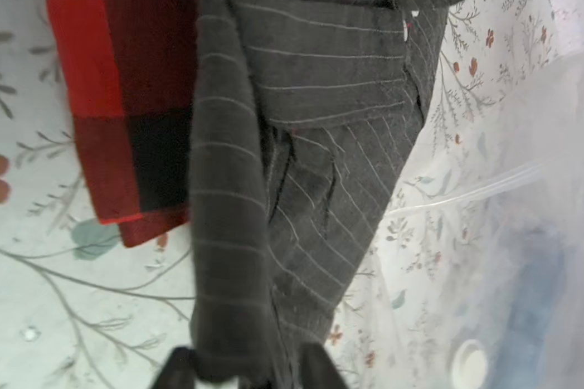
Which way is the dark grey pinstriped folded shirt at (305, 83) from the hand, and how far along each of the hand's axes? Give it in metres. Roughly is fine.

right 0.02 m, then up 0.04 m, then forward 0.10 m

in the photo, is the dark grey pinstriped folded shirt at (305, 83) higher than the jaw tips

yes

